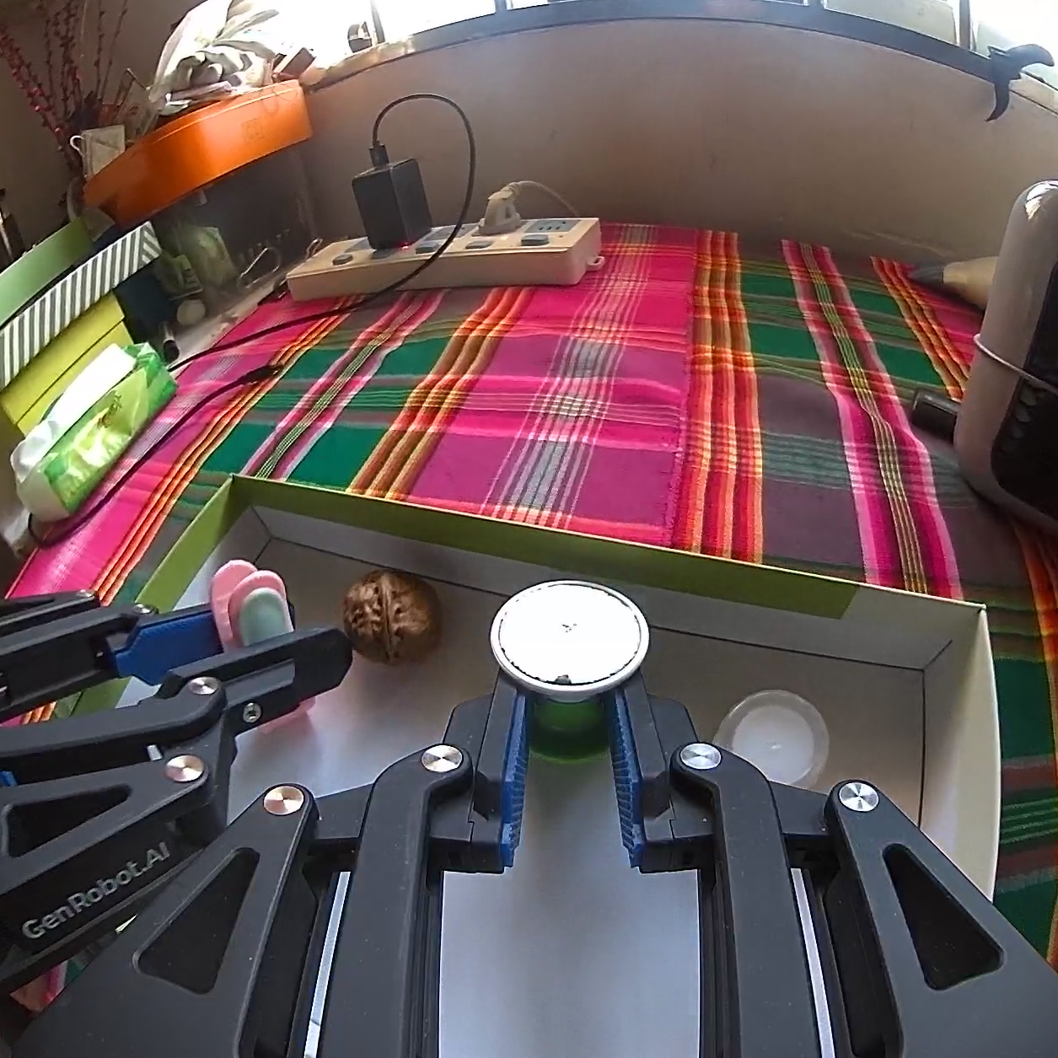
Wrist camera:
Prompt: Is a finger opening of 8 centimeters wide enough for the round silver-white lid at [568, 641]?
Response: Yep.

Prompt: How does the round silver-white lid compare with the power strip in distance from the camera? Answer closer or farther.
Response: Closer.

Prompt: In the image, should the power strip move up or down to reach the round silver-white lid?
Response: Down.

